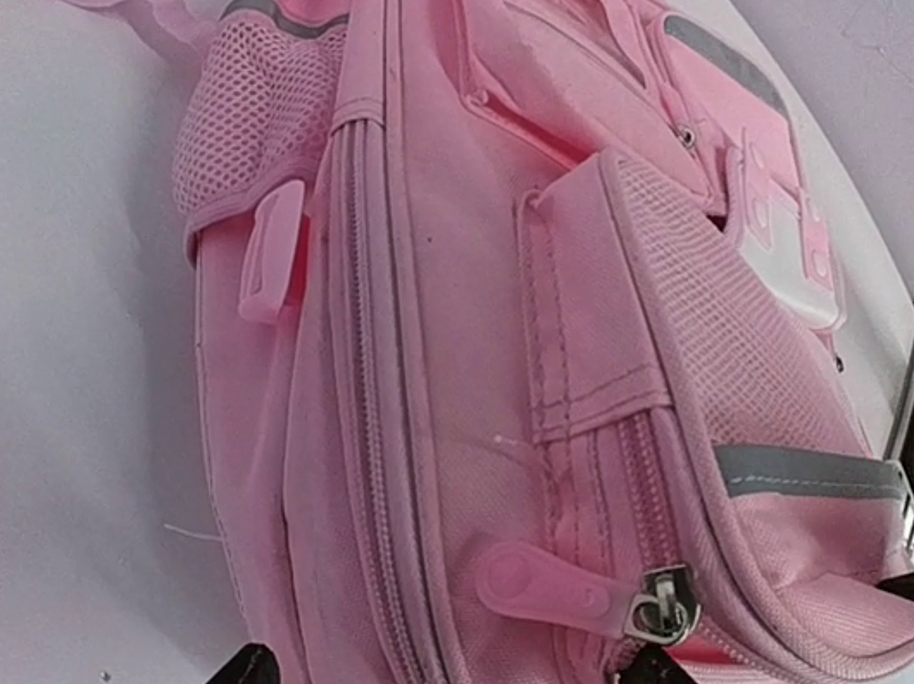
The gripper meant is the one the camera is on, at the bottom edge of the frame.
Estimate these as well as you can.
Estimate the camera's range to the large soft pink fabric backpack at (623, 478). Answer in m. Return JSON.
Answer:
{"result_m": 0.103}
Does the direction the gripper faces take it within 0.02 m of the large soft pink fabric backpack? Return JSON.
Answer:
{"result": false}
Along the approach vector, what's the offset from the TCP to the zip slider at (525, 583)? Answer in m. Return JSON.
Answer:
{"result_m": 0.015}
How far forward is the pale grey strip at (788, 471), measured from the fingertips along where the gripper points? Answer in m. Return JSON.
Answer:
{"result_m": 0.027}
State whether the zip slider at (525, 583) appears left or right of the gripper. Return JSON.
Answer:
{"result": "right"}
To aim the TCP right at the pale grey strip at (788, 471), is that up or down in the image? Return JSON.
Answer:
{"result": "up"}
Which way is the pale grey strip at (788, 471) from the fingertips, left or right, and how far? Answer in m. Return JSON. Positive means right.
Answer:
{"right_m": 0.068}
